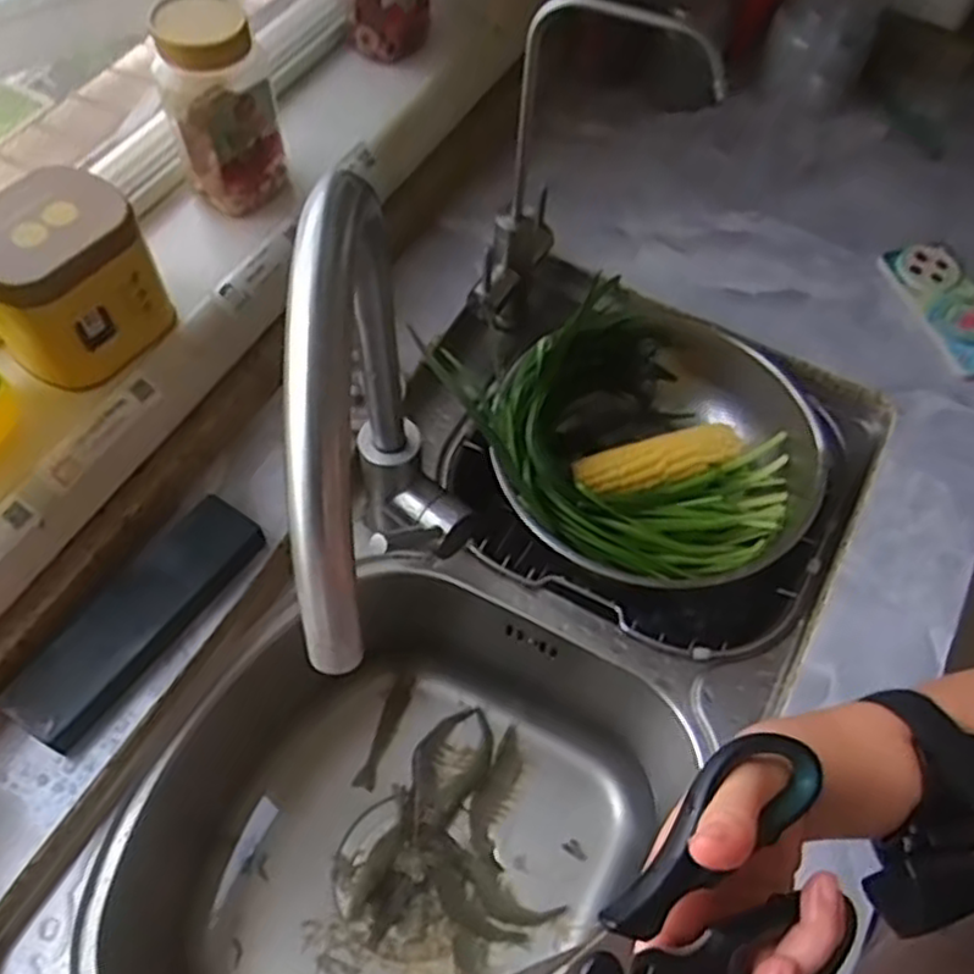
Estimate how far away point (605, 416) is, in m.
0.637
